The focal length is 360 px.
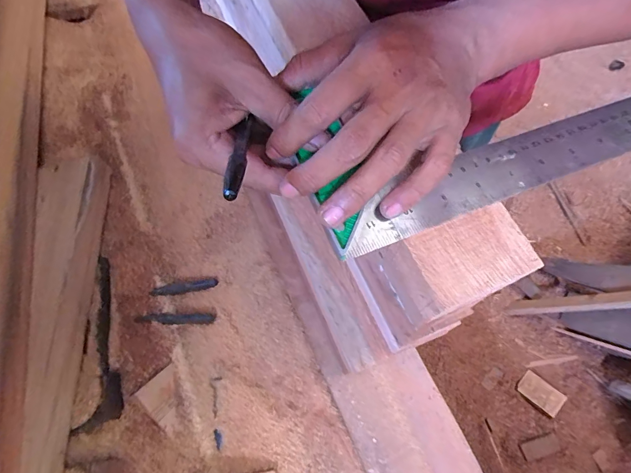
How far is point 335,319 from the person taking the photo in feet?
1.261

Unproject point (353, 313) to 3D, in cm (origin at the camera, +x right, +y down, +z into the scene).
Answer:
(4.1, 8.3, 38.7)

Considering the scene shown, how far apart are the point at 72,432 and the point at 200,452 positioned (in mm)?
163

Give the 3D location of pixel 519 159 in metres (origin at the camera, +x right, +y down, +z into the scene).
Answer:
(0.132, -0.050, 0.233)

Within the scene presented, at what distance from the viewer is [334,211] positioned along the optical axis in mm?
193

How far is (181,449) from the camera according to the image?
45.8 cm

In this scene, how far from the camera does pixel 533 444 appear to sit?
106.5 cm

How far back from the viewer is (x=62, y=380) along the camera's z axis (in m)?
0.459

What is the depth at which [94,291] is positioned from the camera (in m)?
0.530

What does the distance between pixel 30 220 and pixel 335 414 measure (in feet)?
1.673

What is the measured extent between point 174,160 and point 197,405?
42.5 cm

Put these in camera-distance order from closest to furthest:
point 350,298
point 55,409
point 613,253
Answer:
point 350,298, point 55,409, point 613,253

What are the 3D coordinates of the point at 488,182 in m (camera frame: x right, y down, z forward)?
(0.108, -0.034, 0.224)

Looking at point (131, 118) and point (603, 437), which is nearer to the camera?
point (131, 118)

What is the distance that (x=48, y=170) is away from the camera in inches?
22.77

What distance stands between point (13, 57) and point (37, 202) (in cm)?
32.2

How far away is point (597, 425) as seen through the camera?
3.673 feet

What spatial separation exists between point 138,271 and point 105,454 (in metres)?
0.246

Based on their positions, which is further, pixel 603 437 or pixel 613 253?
pixel 613 253

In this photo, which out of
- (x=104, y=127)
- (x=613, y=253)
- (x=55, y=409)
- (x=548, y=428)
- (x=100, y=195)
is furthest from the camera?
(x=613, y=253)

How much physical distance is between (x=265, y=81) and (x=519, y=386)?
1277 millimetres

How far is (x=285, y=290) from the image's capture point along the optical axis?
516mm

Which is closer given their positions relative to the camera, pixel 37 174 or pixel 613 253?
pixel 37 174
